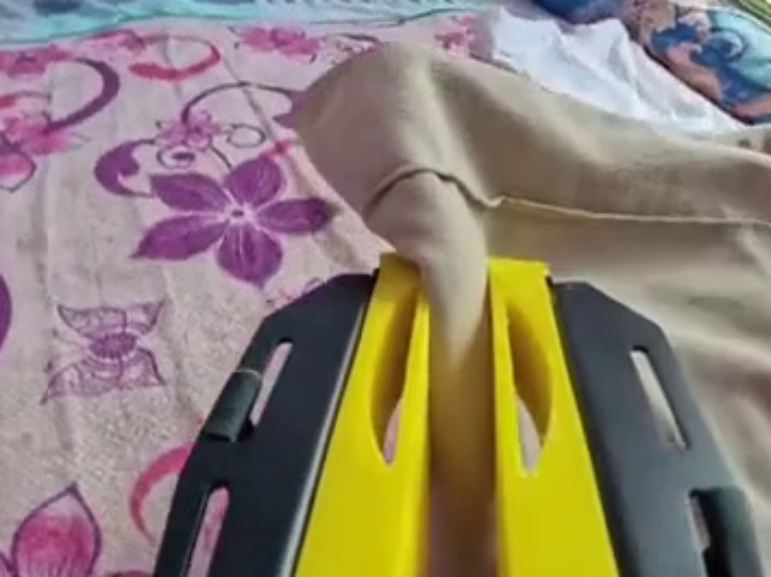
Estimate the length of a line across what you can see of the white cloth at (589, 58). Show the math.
Physical size ≈ 52.2 cm
Edges: (481, 15), (724, 112)
Size in pixels = √((724 - 481)² + (112 - 15)²) = 262 px
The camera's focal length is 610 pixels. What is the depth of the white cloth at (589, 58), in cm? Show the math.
Distance = focal length · physical size / size in pixels = 610 · 52.2 / 262 = 121.5 cm
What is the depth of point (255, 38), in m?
1.132
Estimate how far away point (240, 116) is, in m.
0.853
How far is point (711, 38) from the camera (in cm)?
135.0
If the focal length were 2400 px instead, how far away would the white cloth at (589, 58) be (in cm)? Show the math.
Distance = focal length · physical size / size in pixels = 2400 · 52.2 / 262 = 478.2 cm
